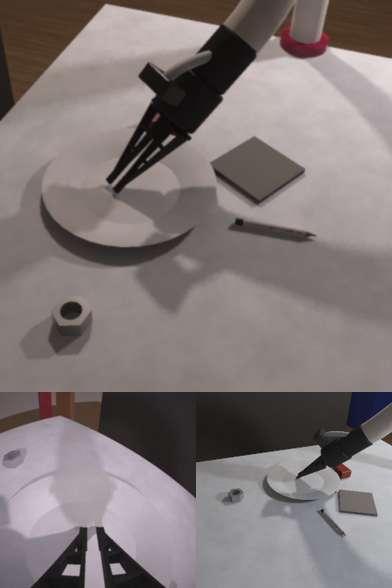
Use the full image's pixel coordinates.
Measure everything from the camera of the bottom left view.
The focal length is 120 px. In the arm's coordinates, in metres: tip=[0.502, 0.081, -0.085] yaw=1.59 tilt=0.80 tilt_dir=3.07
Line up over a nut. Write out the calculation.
Nut: at (13, 461)
Where the gripper would land if lowered straight down: (91, 531)
Offset right in the picture ≈ -0.150 m
Offset up in the picture ≈ 0.123 m
Picture right, in the arm's axes = (cos(yaw), sin(yaw)) = (cos(1.59), sin(1.59)) = (-0.019, 1.000)
Picture up, in the arm's axes = (-sin(yaw), cos(yaw)) = (-1.000, -0.019)
Move = offset right * picture right + offset up * picture up = -0.150 * (-0.019, 1.000) + 0.123 * (-1.000, -0.019) = (-0.120, -0.152) m
Goal = tip + move = (0.502, 0.081) + (-0.120, -0.152) = (0.382, -0.071) m
Length of the move = sqrt((-0.120)^2 + (-0.152)^2) = 0.194 m
Lined up already (within 0.02 m)? 0.194 >= 0.02, so no
